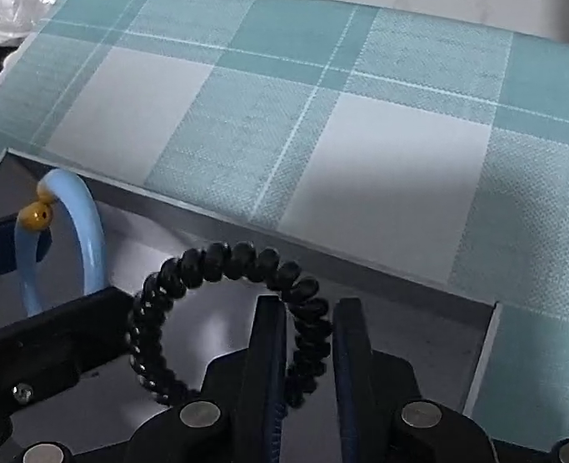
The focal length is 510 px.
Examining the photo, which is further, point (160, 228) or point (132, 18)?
point (132, 18)

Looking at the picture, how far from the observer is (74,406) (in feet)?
0.629

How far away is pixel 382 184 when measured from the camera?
0.673 ft

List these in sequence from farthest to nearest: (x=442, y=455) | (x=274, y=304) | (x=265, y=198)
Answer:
(x=265, y=198)
(x=274, y=304)
(x=442, y=455)

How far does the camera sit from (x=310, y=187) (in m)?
0.213

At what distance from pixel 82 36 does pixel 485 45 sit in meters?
0.237

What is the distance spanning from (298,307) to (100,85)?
0.210m

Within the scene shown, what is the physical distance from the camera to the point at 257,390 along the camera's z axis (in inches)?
3.47

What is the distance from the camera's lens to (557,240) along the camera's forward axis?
0.577 ft

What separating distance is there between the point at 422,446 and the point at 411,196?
0.139 metres

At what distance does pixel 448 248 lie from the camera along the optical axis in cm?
18.7

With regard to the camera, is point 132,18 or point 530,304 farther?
point 132,18

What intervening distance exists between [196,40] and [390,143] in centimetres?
12.7

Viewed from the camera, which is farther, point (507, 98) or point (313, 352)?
point (507, 98)

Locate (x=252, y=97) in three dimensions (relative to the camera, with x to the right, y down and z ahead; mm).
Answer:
(-16, -64, 239)

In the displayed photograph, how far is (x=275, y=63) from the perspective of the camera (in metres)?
0.244

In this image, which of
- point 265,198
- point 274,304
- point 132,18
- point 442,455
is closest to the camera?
point 442,455

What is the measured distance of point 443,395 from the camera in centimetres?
16.4

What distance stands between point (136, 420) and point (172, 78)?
17.0cm

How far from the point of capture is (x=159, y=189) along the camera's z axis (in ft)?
0.755

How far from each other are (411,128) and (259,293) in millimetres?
94

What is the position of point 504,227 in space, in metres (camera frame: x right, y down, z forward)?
(0.084, 0.000, 0.184)

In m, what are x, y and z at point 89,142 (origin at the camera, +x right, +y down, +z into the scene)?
(-0.102, -0.045, 0.252)
